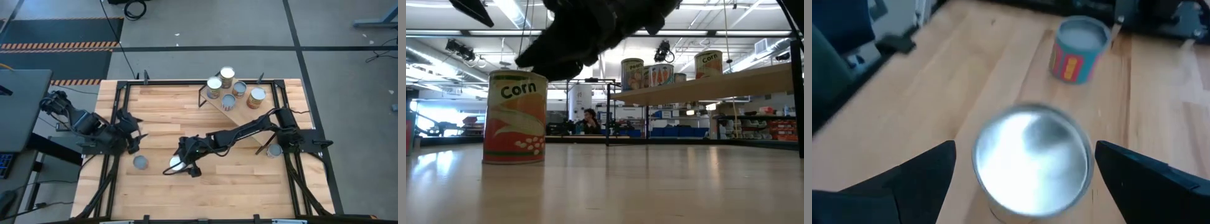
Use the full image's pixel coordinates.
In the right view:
Aiming the end effector at the silver-topped can at [1030, 163] requires, in the camera image, a move down.
The depth of the silver-topped can at [1030, 163] is 12 centimeters.
